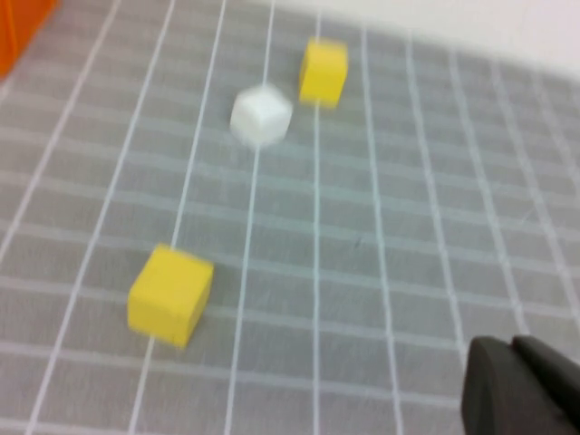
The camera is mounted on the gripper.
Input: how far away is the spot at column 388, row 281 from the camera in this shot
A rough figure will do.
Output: 38 centimeters.
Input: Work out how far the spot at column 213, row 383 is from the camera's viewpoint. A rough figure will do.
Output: 30 centimeters.
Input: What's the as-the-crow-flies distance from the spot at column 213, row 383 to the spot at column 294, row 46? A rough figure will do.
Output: 37 centimeters.
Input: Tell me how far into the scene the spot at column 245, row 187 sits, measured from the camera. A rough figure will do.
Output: 41 centimeters.
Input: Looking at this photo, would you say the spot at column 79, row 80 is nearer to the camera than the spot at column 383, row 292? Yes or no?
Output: No.
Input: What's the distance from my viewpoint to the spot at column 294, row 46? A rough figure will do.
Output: 55 centimeters.
